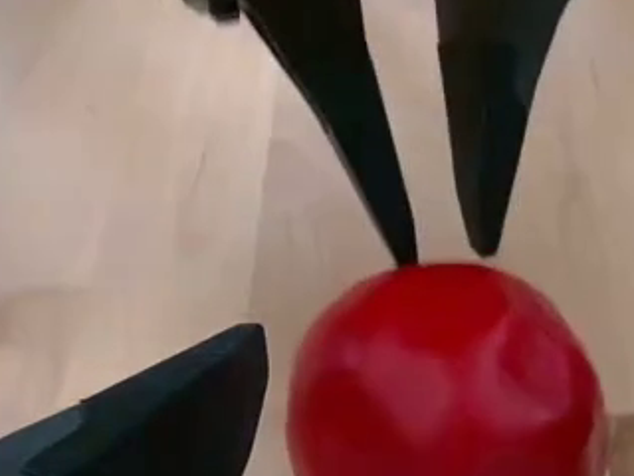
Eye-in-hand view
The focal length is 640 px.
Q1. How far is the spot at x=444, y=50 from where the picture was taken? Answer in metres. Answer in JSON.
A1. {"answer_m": 0.16}

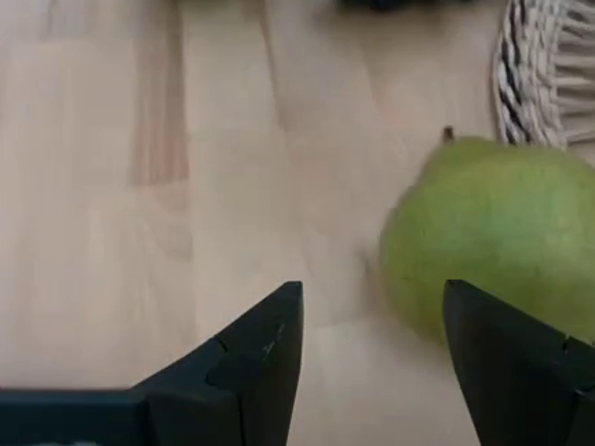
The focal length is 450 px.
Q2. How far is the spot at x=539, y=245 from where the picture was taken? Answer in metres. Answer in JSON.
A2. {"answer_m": 0.11}

